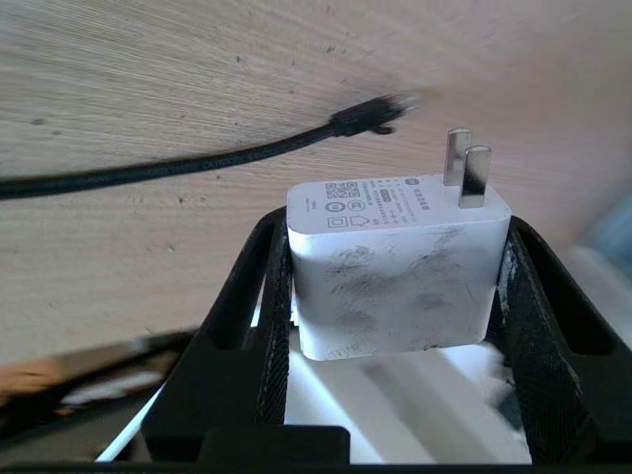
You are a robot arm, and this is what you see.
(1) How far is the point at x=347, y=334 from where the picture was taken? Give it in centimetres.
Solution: About 12.5cm
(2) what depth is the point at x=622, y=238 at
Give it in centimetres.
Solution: About 70.1cm
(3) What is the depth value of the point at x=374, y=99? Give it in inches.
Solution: About 8.6in
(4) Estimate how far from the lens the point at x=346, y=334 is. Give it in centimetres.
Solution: About 12.5cm
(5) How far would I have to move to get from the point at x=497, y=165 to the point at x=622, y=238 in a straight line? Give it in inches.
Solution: About 20.6in
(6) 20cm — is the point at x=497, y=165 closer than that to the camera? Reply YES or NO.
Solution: NO
